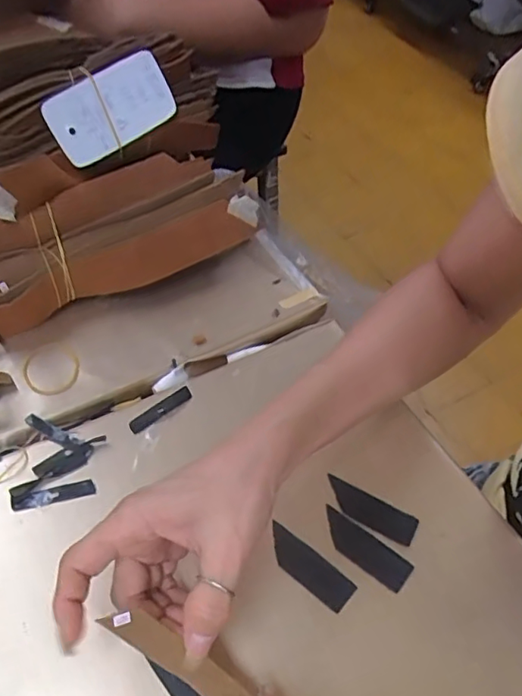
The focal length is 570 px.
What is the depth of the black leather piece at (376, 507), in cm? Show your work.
Endpoints: (328, 478), (418, 525)
Physical size ≈ 6.9 cm
Apparent size = √((418 - 328)² + (525 - 478)²) = 102 px
Distance = focal length · physical size / apparent size = 570 · 6.9 / 102 = 38.6 cm
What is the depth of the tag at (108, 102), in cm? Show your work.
Endpoints: (55, 140), (164, 76)
Physical size ≈ 10.2 cm
Apparent size = √((164 - 55)² + (140 - 76)²) = 126 px
Distance = focal length · physical size / apparent size = 570 · 10.2 / 126 = 46.1 cm
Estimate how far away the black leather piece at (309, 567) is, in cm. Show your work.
Endpoints: (272, 531), (351, 597)
Physical size ≈ 6.5 cm
Apparent size = √((351 - 272)² + (597 - 531)²) = 103 px
Distance = focal length · physical size / apparent size = 570 · 6.5 / 103 = 36.0 cm
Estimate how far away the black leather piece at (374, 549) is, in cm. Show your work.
Endpoints: (326, 508), (412, 572)
Physical size ≈ 7.0 cm
Apparent size = √((412 - 326)² + (572 - 508)²) = 107 px
Distance = focal length · physical size / apparent size = 570 · 7.0 / 107 = 37.3 cm
